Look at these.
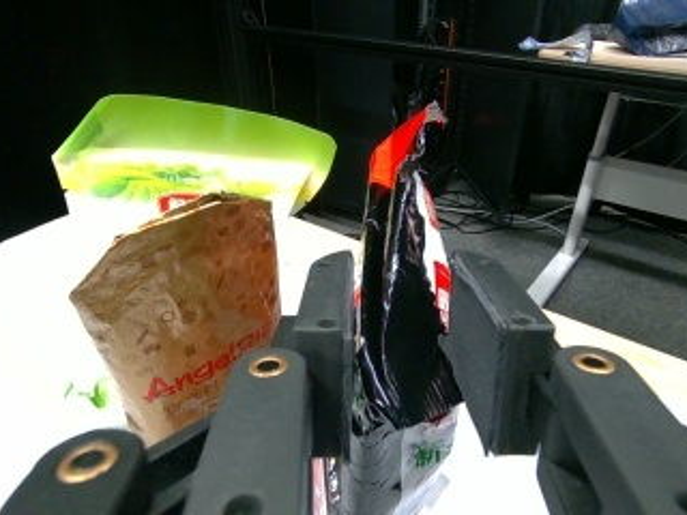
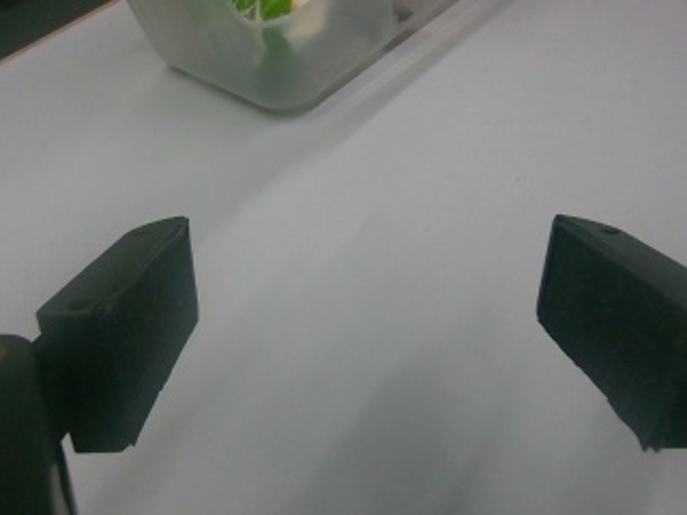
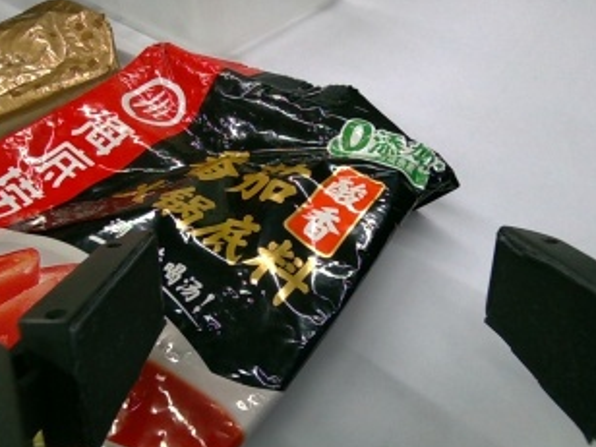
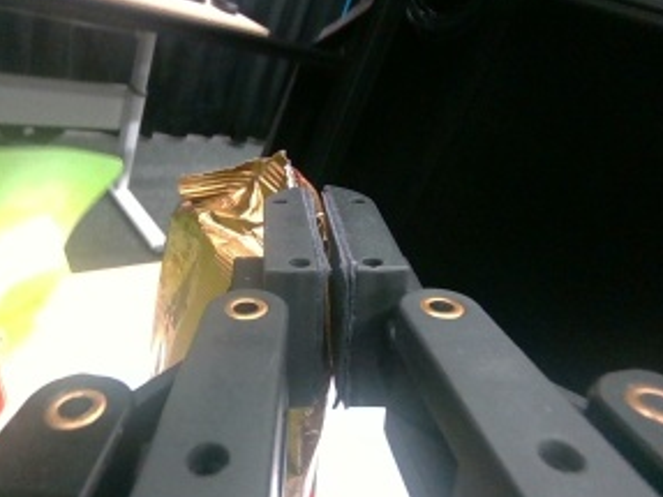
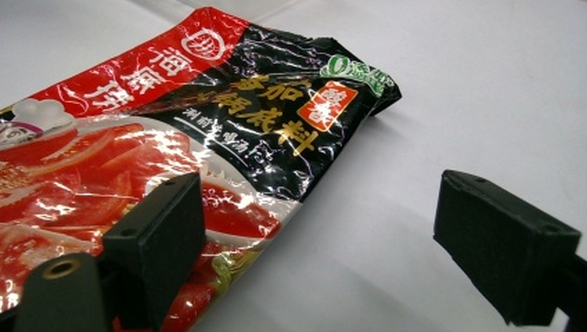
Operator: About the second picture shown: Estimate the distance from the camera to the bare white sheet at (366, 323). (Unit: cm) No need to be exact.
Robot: 16 cm
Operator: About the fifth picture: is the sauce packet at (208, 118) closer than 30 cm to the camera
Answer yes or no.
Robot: yes
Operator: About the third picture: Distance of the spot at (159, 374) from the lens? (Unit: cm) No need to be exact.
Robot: 10 cm
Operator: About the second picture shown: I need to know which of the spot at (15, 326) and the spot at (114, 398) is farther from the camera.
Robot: the spot at (15, 326)
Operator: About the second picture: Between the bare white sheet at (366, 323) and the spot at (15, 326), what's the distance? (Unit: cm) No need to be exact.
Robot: 14 cm
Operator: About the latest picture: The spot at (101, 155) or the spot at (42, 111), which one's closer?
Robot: the spot at (101, 155)
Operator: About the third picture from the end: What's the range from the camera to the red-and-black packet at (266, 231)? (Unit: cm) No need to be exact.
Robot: 12 cm
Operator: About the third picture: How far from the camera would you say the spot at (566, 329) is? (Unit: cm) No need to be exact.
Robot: 7 cm
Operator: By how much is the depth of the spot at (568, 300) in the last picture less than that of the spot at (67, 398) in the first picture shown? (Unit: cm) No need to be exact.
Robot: 27 cm
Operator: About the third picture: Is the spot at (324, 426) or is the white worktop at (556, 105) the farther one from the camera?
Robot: the white worktop at (556, 105)
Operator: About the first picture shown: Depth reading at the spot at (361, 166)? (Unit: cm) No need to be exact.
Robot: 169 cm
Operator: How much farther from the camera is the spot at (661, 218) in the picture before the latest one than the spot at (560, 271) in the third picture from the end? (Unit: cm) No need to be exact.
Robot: 78 cm
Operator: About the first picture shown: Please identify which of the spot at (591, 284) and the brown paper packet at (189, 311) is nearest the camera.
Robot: the brown paper packet at (189, 311)
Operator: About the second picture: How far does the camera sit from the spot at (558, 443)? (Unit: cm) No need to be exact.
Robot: 12 cm
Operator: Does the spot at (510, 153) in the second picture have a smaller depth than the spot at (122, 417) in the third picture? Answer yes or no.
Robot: no
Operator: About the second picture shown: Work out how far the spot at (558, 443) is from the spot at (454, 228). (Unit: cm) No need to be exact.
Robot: 8 cm
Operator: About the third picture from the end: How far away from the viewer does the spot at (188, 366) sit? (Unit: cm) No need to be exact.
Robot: 10 cm
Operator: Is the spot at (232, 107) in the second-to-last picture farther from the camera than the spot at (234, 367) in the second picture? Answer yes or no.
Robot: yes
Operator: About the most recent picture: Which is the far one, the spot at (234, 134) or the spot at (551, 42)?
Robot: the spot at (551, 42)
